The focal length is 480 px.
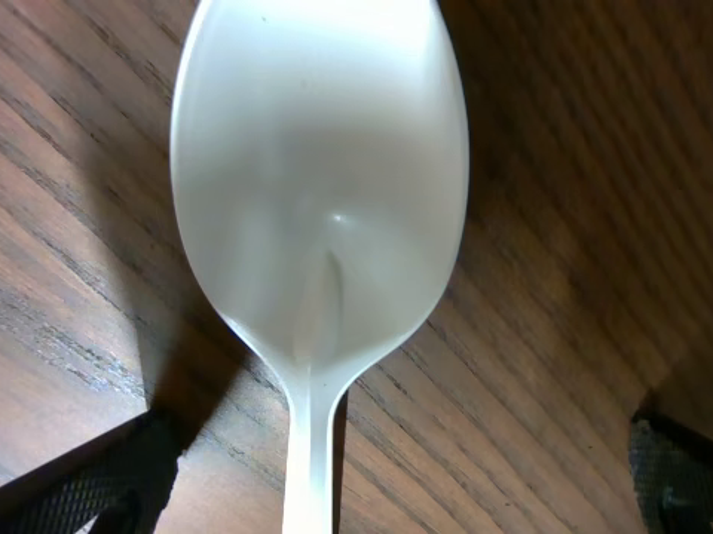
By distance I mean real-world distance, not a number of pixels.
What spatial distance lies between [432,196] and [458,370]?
0.037 m

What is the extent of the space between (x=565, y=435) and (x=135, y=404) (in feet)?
0.277

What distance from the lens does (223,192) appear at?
0.069m

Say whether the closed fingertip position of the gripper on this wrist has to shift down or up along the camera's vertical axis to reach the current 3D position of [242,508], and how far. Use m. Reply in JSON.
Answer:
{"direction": "down", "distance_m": 0.020}

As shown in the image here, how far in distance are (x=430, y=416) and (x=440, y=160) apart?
5.2 centimetres

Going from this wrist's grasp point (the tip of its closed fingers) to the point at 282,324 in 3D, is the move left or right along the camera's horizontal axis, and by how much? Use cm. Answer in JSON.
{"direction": "left", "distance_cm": 1.9}

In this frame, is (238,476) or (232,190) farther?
(238,476)

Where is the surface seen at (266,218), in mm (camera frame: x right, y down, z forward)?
(-13, -7, 71)

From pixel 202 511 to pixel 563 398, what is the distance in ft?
0.269

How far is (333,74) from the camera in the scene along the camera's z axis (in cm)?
6.2

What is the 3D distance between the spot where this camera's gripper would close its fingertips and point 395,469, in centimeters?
1.0

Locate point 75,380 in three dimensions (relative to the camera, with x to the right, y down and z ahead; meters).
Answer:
(-0.053, 0.021, 0.095)

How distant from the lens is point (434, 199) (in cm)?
6.6

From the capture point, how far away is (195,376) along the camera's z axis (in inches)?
3.63

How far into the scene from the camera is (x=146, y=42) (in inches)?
2.63

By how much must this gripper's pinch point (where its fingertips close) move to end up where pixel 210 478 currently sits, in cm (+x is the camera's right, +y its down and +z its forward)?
(-3.8, 1.1, 1.0)

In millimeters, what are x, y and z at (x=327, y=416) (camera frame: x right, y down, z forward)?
(-5, 27, 89)

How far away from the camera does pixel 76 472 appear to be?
0.072m

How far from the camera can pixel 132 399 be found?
9.6 cm

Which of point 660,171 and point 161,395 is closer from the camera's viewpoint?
point 660,171

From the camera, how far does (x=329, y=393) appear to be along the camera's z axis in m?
0.085

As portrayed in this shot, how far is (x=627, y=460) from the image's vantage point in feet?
0.307

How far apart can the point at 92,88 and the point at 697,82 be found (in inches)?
3.30
